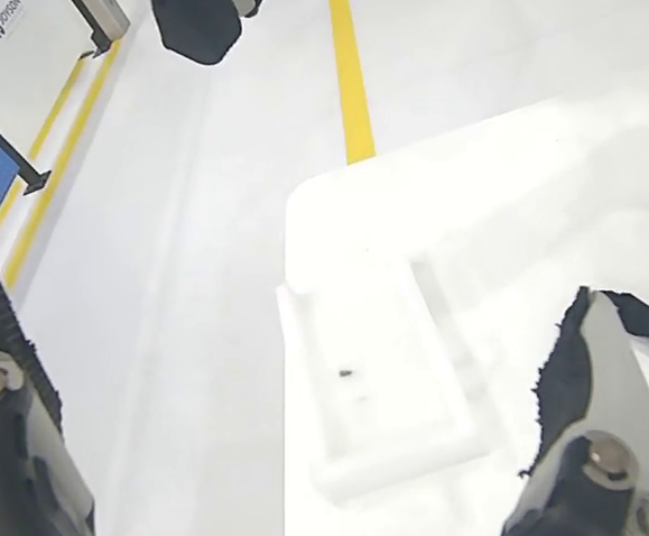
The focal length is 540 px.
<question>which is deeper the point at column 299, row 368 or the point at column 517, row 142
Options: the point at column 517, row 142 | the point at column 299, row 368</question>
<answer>the point at column 517, row 142</answer>
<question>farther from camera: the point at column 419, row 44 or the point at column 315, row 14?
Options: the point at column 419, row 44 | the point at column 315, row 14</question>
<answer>the point at column 315, row 14</answer>
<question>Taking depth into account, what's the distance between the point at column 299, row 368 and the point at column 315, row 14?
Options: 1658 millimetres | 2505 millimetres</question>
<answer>2505 millimetres</answer>
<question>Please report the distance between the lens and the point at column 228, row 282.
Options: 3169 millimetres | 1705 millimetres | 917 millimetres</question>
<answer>1705 millimetres</answer>
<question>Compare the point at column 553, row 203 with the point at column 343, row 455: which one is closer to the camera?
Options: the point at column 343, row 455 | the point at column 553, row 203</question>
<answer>the point at column 343, row 455</answer>
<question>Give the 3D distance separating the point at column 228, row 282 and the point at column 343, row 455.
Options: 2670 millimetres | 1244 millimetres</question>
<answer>1244 millimetres</answer>
